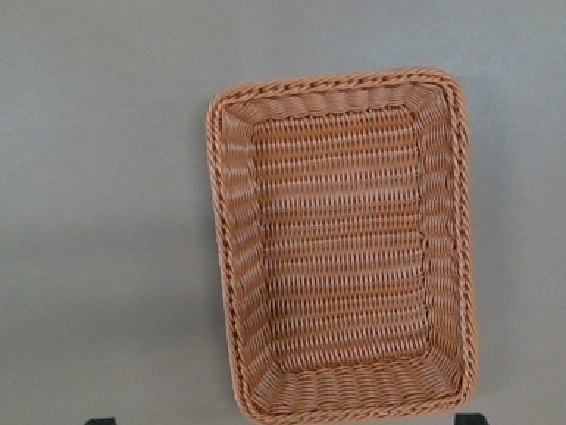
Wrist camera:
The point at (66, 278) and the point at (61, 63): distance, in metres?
0.228 m or so.
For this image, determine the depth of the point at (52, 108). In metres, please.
Maybe 0.614 m.
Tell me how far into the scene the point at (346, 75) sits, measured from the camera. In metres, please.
It's about 0.534 m away.
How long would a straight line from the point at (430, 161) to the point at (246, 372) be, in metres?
Estimated: 0.285 m.
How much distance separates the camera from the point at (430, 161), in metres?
Approximately 0.561 m.
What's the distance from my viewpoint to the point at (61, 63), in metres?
It's about 0.607 m away.
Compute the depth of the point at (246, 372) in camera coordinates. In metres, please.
0.585 m from the camera.
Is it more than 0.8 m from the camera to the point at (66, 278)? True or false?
False.
